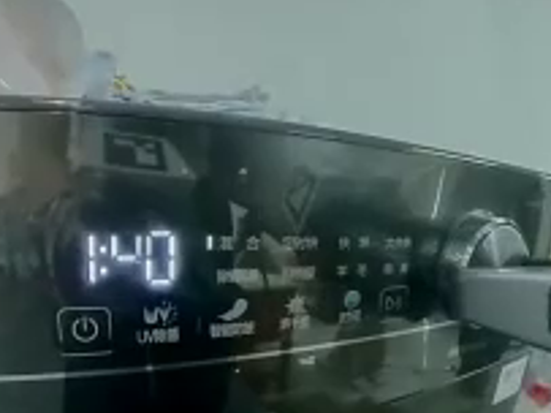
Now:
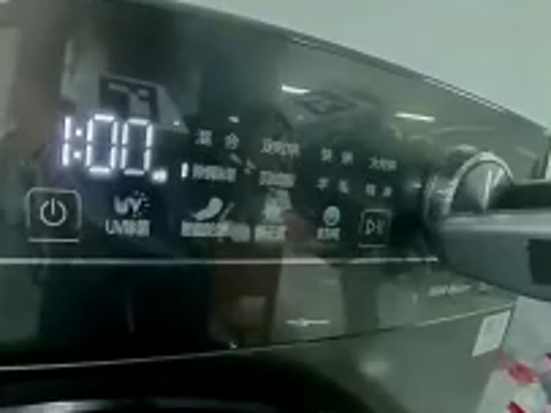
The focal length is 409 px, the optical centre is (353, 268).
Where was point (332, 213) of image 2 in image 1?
[352, 296]
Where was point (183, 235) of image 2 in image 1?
[212, 336]
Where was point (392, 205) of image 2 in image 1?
[409, 279]
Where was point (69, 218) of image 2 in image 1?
[101, 333]
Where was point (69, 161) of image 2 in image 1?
[96, 278]
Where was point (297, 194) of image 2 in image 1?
[318, 284]
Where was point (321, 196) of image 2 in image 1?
[341, 282]
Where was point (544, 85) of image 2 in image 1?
[541, 104]
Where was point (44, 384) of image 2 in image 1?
out of view
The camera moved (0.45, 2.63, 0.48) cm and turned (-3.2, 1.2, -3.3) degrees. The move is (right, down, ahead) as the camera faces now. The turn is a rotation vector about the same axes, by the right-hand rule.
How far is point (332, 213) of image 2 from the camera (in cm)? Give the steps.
In image 1: (352, 296)
Lens distortion: small
Without the rotation = (352, 296) rotated by (3.2, -1.2, 3.3) degrees = (342, 273)
Parallax in y = 273 - 213 = 60 px
Pixels from centre = 273 - 268 = 5 px
Depth = (focal length * move down - pixels from centre * move ahead) / parallax = (409 * 2.63 - 5 * 0.48) / 60 = (1075.67 - 2.4) / 60 = 1073.27 / 60 = 17.9 cm
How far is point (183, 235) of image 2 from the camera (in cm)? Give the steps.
In image 1: (212, 336)
Lens distortion: too large to triangulate
Depth by eye: about 14.7 cm
